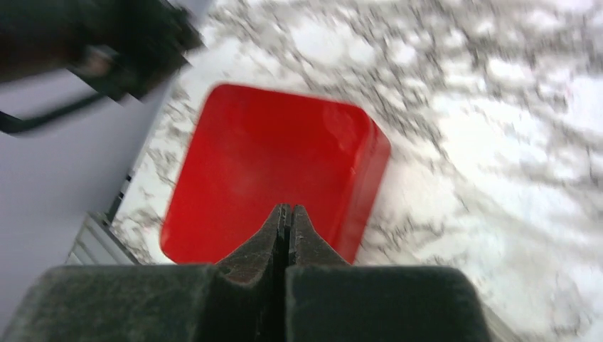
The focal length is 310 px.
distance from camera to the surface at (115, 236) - 17.5 inches.
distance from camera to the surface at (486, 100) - 10.0 inches.
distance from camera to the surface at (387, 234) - 10.8 inches.
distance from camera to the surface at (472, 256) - 9.5 inches.
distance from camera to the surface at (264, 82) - 14.4 inches.
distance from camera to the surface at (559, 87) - 9.2 inches.
